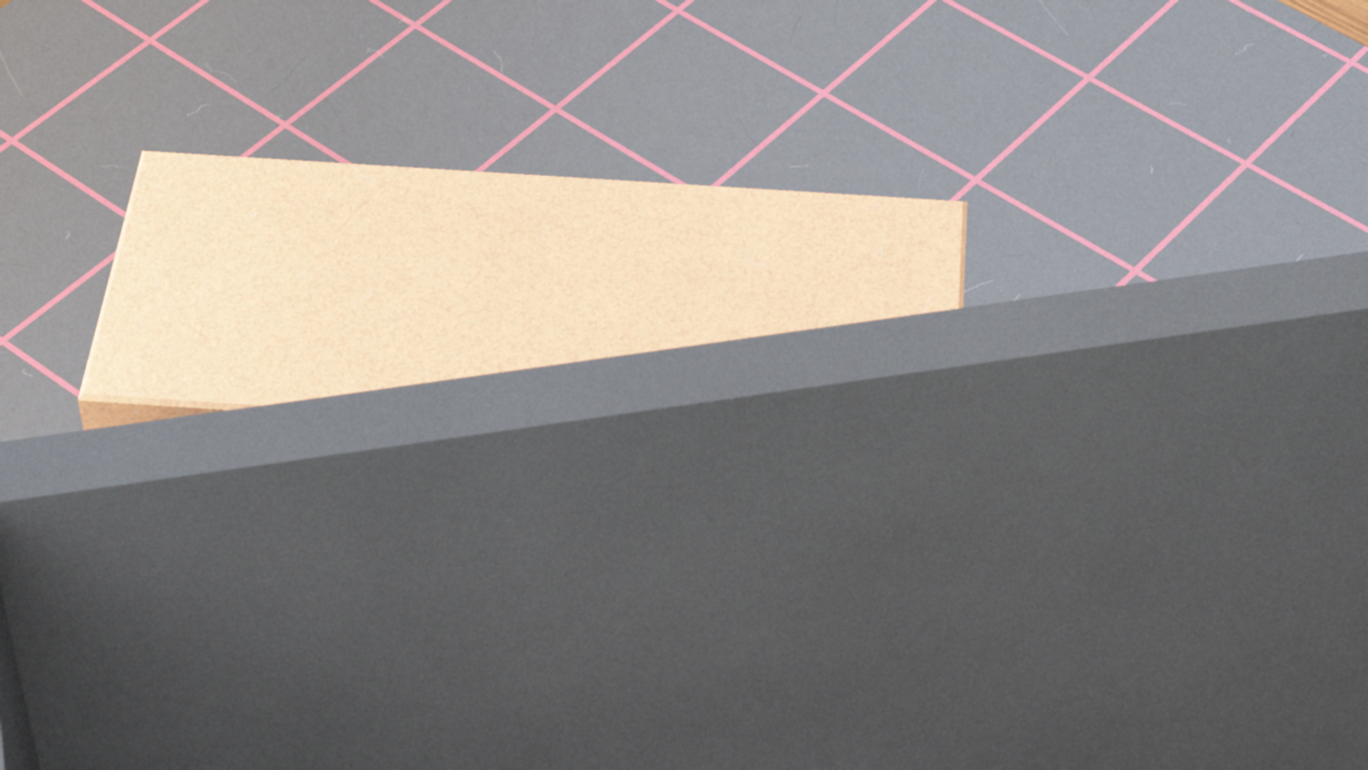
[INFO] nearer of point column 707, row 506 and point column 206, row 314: point column 707, row 506
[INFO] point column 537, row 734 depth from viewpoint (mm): 453
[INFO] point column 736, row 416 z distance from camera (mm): 415
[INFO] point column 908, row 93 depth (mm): 765
